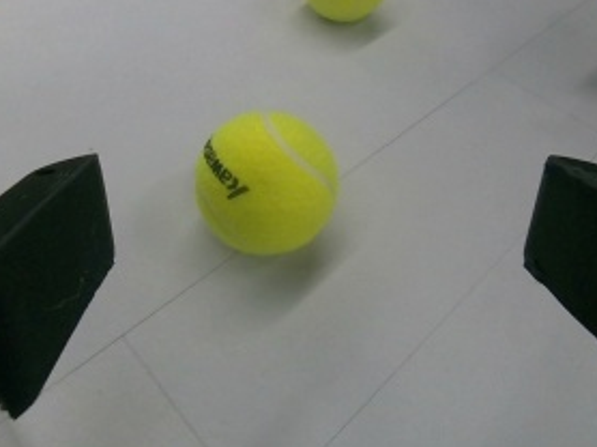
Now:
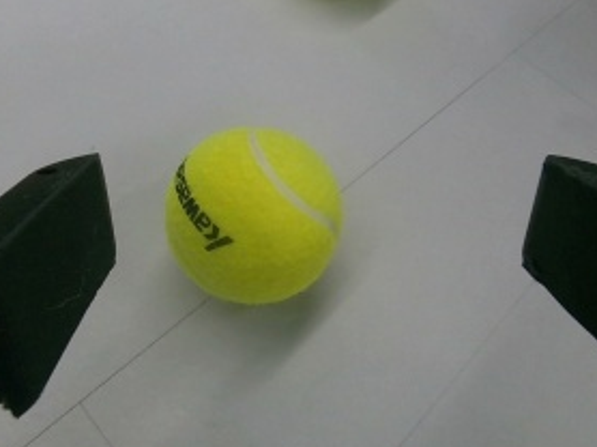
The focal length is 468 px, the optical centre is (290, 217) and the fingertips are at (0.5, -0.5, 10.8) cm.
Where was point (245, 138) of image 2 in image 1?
[259, 115]
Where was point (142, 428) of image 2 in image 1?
[174, 356]
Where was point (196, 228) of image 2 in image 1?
[220, 182]
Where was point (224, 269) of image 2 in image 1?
[242, 215]
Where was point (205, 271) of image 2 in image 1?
[226, 220]
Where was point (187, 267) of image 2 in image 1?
[213, 219]
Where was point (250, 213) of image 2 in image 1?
[263, 166]
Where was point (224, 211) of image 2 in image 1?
[242, 166]
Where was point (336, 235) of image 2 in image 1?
[332, 194]
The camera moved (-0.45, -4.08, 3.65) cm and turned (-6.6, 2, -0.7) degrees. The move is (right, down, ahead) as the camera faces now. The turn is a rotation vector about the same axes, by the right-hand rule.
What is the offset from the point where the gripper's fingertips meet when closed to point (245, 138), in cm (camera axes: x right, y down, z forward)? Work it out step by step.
Same point in image 1: (259, 115)
Lens distortion: small
Corrected for the turn = (259, 115) rotated by (6.6, -2, 0.7) degrees = (243, 56)
Disparity in y = 56 - 138 = -82 px
Pixels from centre = 56 - 217 = -161 px
Depth = (focal length · move down - pixels from centre · move ahead) / disparity = (468 · (-4.08) - (-161) · 3.65) / (-82) = (-1909.44 - (-587.65)) / (-82) = -1321.79 / (-82) = 16.1 cm
Right of the camera = (x - centre x) · depth / focal length = (245 - 290) · 16.1 / 468 = -1.5 cm
Down from the camera = (y - centre y) · depth / focal length = (138 - 217) · 16.1 / 468 = -2.7 cm
Offset = (right, down, depth) - fingertips = (-1.5, -2.7, 16.1) - (0.5, -0.5, 10.8) = (-2.0, -2.2, 5.3) cm
Is that point where the fingertips would close? no
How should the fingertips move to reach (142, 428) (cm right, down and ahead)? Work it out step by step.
Same point in image 1: (174, 356)
Lens distortion: small
Corrected for the turn = (174, 356) rotated by (6.6, -2, 0.7) degrees = (159, 299)
Disparity in y = 299 - 428 = -129 px
Pixels from centre = 299 - 217 = 82 px
Depth = (focal length · move down - pixels from centre · move ahead) / disparity = (468 · (-4.08) - 82 · 3.65) / (-129) = (-1909.44 - 299.3) / (-129) = -2208.74 / (-129) = 17.1 cm
Right of the camera = (x - centre x) · depth / focal length = (142 - 290) · 17.1 / 468 = -5.4 cm
Down from the camera = (y - centre y) · depth / focal length = (428 - 217) · 17.1 / 468 = 7.7 cm
Offset = (right, down, depth) - fingertips = (-5.4, 7.7, 17.1) - (0.5, -0.5, 10.8) = (-5.9, 8.2, 6.3) cm
Is that point where the fingertips would close? no
